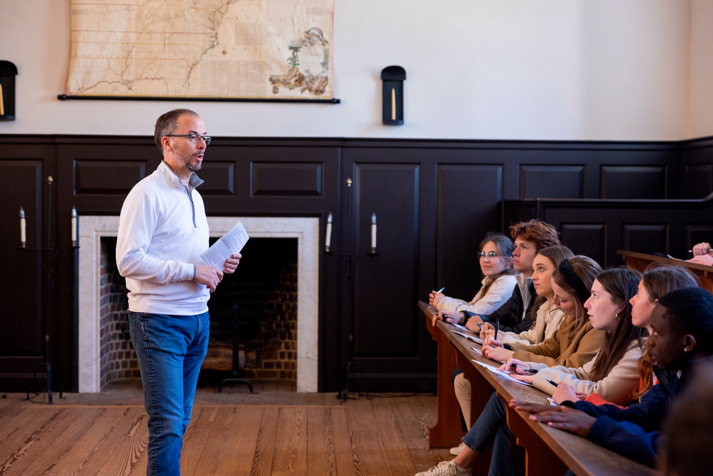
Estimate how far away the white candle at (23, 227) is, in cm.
442.6
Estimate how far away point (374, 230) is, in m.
4.50
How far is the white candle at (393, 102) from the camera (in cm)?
477.3
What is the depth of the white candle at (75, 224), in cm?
448.4
